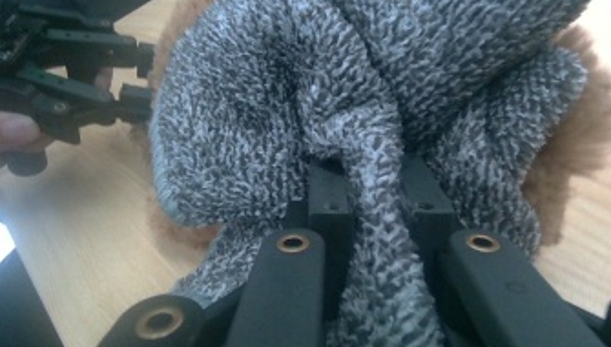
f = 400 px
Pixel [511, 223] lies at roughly 101 mm from the camera.
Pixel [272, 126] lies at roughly 101 mm from the camera.
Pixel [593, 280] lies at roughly 155 mm from the camera.
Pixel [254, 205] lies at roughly 102 mm from the camera.
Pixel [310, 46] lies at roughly 91 mm from the camera.
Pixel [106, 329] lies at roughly 213 mm from the camera.
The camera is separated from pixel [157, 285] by 221 mm.
